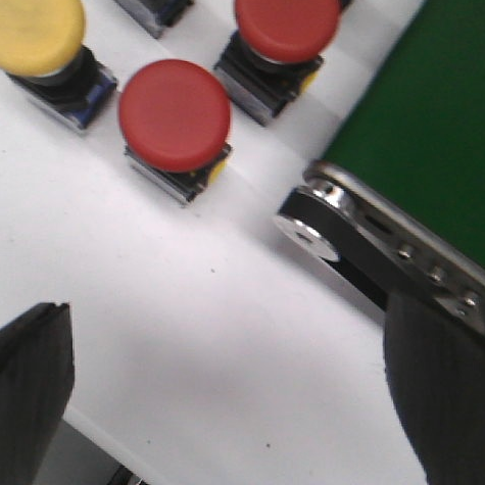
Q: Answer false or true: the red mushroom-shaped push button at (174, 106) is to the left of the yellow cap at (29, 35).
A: false
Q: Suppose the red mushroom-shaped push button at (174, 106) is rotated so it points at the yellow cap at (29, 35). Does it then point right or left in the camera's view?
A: left
